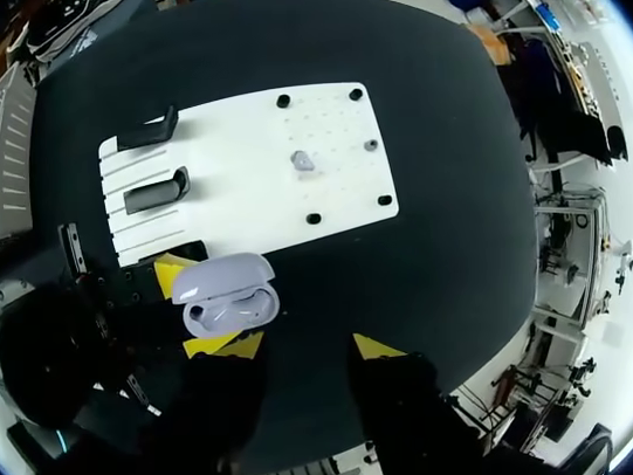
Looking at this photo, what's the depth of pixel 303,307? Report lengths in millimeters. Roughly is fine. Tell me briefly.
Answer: The distance from the camera to pixel 303,307 is 249 millimeters.
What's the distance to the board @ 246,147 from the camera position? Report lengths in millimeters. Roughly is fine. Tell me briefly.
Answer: The board @ 246,147 appears at a camera distance of 214 millimeters.
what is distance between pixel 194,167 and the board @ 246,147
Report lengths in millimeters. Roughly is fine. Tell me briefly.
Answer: The distance of pixel 194,167 from the board @ 246,147 is about 52 millimeters.
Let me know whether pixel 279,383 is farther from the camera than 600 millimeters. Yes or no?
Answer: no
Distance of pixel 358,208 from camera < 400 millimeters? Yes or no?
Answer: yes
